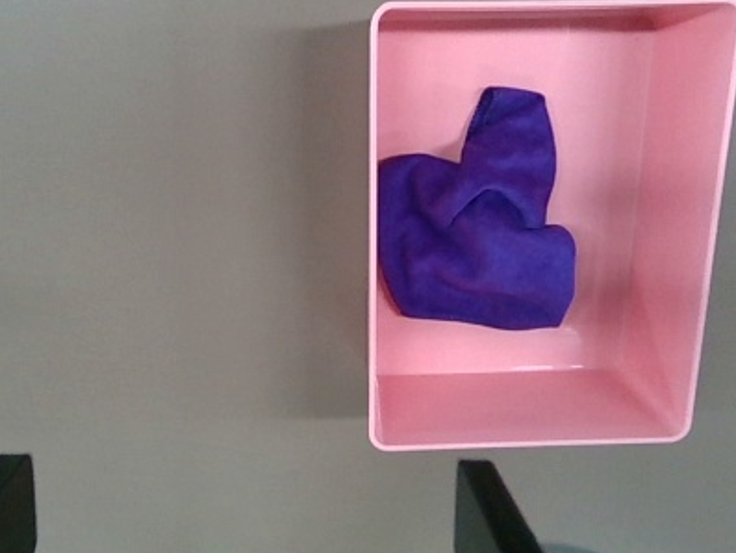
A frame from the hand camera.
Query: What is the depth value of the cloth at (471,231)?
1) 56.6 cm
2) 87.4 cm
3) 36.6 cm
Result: 1
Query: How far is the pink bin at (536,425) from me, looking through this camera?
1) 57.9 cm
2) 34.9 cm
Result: 1
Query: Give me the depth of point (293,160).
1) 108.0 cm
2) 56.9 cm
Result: 2
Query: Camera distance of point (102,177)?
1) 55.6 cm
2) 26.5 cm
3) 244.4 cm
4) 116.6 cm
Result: 1
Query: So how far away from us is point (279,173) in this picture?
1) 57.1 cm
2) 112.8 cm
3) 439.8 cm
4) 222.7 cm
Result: 1
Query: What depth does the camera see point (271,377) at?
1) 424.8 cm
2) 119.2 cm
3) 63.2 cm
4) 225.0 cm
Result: 3
